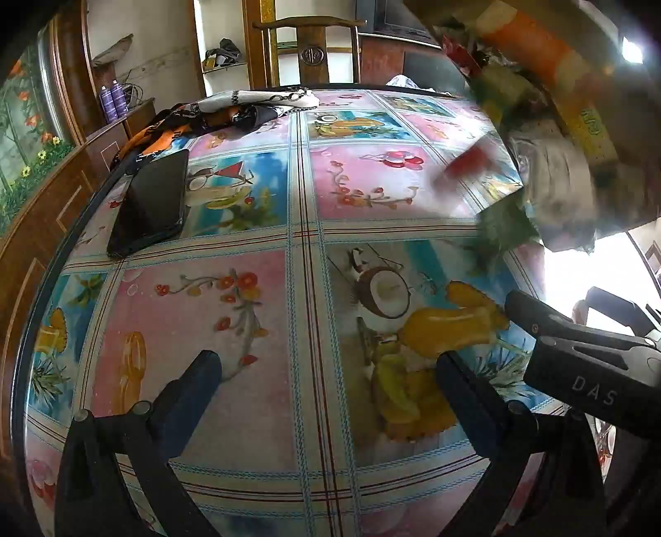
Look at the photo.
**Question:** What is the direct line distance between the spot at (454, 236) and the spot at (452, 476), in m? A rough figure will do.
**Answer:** Looks like 0.15 metres.

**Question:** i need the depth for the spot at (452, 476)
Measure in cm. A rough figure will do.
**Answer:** Roughly 8 centimetres from the viewpoint.

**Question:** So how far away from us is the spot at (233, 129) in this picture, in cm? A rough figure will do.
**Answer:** I'd say 29 centimetres.

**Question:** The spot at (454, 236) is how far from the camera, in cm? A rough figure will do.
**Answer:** That's 16 centimetres.

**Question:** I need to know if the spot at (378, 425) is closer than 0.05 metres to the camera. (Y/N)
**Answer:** N

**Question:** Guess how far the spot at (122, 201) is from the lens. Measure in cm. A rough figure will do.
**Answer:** Looks like 19 centimetres.

